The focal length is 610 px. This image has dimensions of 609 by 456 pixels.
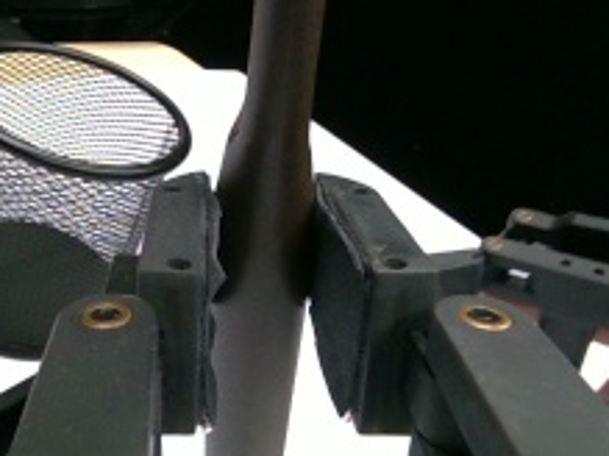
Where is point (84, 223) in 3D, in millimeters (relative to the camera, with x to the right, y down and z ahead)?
(-77, -1, 203)

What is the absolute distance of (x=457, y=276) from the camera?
0.22 metres

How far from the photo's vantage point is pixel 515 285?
0.22 m

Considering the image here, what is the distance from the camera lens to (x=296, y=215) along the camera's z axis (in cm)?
9.9

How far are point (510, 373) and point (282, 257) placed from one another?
0.144 feet

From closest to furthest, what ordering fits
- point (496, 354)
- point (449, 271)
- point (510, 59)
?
point (496, 354)
point (449, 271)
point (510, 59)

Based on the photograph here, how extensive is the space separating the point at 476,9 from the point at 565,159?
311mm

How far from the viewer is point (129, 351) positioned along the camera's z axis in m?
0.06

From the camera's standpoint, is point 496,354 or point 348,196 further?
point 348,196

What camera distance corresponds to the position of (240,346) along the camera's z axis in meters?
0.11

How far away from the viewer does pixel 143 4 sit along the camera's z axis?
2.509 ft

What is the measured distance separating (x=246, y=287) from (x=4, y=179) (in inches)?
4.85

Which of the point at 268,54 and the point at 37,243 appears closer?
the point at 268,54

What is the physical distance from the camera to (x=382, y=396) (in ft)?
0.28

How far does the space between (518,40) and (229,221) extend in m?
1.13

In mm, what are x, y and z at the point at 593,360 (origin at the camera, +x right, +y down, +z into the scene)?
(197, 91, 448)

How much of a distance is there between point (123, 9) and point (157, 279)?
751 mm

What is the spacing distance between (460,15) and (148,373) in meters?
1.21

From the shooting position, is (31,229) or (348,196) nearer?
(348,196)

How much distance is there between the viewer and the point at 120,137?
0.828 ft

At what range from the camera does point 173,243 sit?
0.08 metres

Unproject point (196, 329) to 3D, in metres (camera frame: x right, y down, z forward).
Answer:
(-0.015, 0.013, 0.079)

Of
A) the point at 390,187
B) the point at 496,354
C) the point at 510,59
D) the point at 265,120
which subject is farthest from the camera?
the point at 510,59
